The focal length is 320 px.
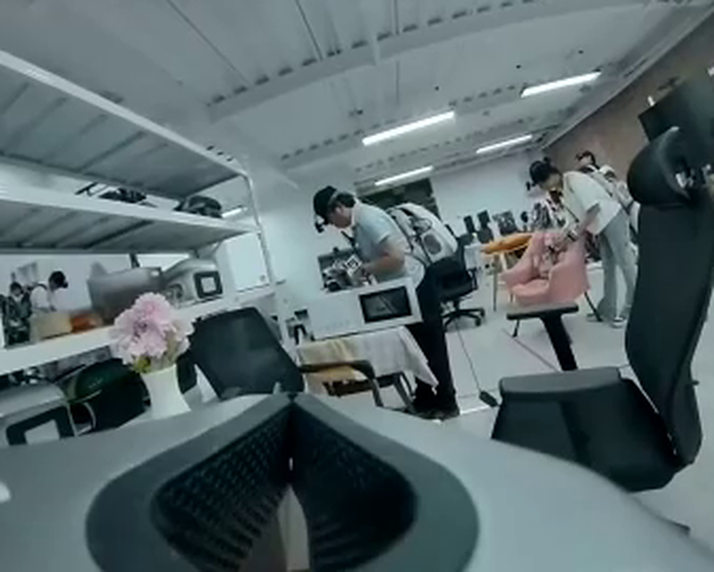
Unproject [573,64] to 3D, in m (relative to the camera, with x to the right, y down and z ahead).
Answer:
(3.234, -2.962, 3.647)

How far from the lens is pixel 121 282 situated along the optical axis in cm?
128.8

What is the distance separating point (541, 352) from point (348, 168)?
12.228 feet

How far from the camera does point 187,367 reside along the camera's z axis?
4.700ft

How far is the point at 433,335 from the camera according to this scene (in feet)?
5.983

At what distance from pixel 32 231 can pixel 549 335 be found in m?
1.948

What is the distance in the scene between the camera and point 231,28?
5.770 feet

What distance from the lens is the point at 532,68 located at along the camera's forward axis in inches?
142.09

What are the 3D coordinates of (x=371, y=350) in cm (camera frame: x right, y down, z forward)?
(8.3, 34.8, 175.6)

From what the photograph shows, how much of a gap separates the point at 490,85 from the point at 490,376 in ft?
12.484

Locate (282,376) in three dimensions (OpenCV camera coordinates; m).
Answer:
(-0.297, 0.378, 1.300)

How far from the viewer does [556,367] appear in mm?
2139

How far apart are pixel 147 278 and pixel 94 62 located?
5.825ft

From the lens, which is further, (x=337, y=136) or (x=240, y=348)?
(x=337, y=136)

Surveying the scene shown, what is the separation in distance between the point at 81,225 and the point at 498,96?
517.2cm

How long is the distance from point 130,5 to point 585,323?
13.736 ft

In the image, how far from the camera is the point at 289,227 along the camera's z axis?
4970 mm

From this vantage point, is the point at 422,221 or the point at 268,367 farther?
the point at 422,221

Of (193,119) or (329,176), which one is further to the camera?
(329,176)

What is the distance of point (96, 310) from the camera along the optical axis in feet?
3.840

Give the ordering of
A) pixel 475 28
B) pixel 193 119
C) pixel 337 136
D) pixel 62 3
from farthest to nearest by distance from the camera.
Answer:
pixel 337 136, pixel 193 119, pixel 475 28, pixel 62 3

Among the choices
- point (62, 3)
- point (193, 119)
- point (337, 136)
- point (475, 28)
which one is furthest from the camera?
point (337, 136)

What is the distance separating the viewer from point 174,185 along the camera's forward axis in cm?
189.3
